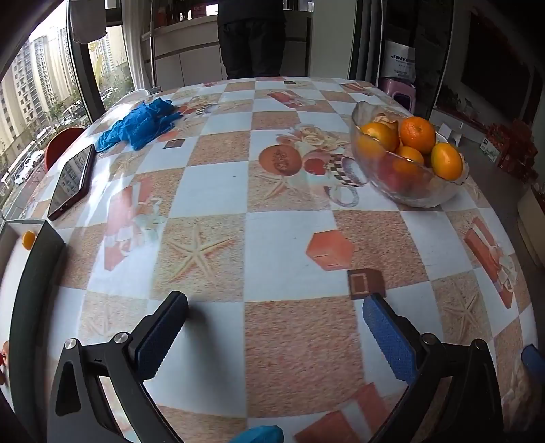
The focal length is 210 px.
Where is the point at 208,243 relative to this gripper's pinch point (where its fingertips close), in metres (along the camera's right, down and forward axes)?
(-0.044, -0.028, 0.005)

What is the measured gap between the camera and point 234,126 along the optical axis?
0.236 meters

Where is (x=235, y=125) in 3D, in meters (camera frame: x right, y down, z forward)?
(-0.049, -0.136, 0.239)

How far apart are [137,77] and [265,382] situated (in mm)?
1736

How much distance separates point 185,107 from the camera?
29.3cm

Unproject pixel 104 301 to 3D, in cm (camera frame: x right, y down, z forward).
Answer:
(-11.6, 4.6, 10.3)

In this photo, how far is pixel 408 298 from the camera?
0.368 feet

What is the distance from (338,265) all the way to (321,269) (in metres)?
0.012

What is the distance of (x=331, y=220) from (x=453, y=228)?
5.02 inches

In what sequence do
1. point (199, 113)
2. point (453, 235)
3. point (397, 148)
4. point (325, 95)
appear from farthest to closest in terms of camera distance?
point (325, 95) > point (199, 113) > point (397, 148) > point (453, 235)

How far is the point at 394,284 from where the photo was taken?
11.9cm

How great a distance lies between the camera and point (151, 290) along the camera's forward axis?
113 millimetres

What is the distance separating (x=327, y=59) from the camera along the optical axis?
0.967 meters

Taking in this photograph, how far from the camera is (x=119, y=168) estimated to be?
190mm

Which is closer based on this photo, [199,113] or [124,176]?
[124,176]

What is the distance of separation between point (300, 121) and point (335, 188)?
137 millimetres

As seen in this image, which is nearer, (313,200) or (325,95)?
(313,200)

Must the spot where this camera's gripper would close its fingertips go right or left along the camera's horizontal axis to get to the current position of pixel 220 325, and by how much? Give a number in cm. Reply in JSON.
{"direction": "left", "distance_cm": 2.9}

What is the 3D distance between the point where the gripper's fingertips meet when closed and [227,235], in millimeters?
47

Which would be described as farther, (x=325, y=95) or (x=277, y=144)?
(x=325, y=95)

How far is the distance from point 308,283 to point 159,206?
0.131 meters

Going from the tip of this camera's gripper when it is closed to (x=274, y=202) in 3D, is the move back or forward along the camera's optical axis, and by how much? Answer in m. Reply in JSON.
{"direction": "forward", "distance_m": 0.029}

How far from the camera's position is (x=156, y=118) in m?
0.236

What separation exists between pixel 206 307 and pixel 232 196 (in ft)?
0.289

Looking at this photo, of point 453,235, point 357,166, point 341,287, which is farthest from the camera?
point 357,166

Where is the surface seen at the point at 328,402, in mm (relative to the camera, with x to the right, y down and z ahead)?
(27, 87, 79)

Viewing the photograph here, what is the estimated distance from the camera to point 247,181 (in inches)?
6.82
